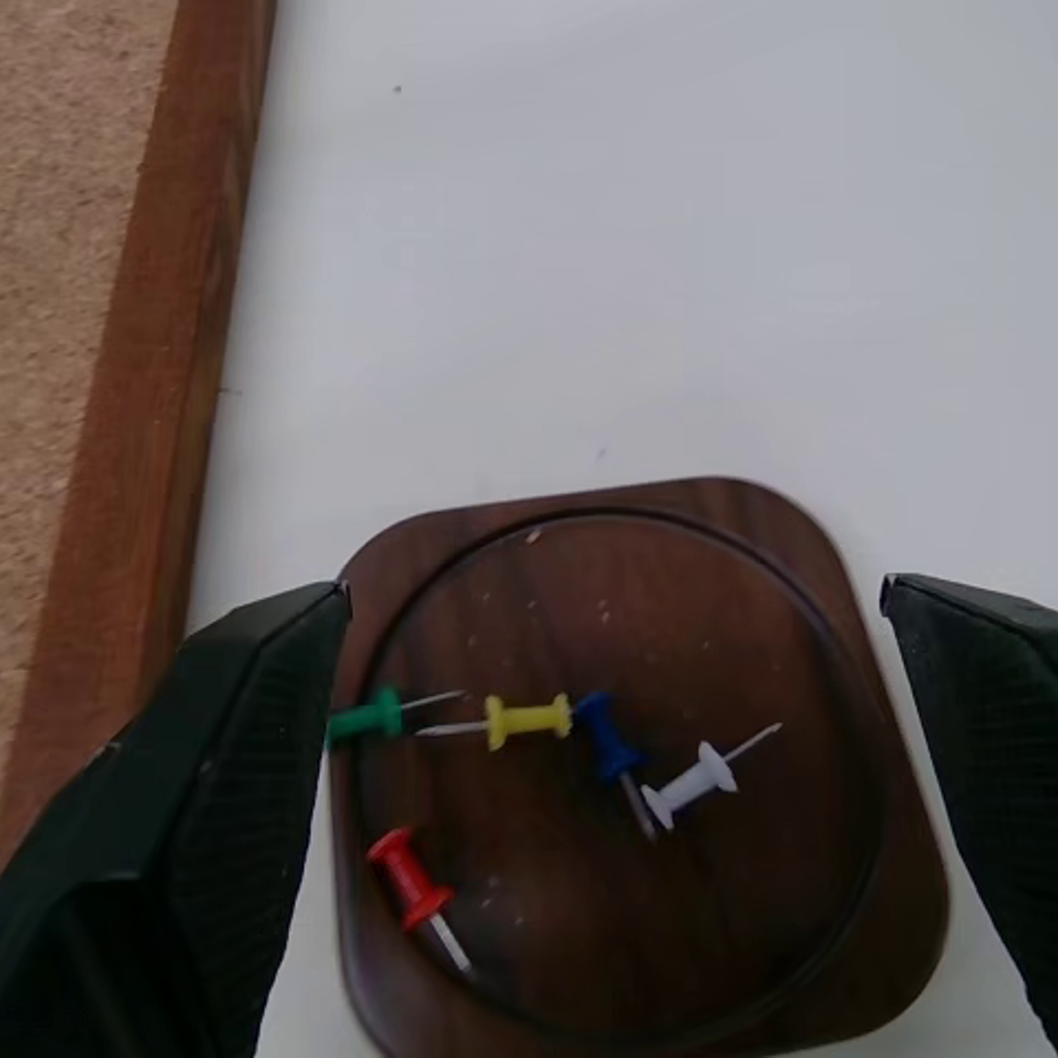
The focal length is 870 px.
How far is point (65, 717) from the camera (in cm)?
13.4
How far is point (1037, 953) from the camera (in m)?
0.076
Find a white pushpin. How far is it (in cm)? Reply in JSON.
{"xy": [706, 776], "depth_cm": 13.6}
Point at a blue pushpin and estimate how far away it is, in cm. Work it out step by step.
Position in the image: (618, 754)
Endpoints: (592, 695), (649, 839)
Size in the image = sqrt((649 - 592)**2 + (839 - 695)**2) = 155 px
Real size ~ 2.3 cm
Distance from the camera = focal length * real size / size in the image = 870 * 2.3 / 155 = 12.9 cm
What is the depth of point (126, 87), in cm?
19.7
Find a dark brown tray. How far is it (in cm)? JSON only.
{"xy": [779, 924], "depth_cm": 12.7}
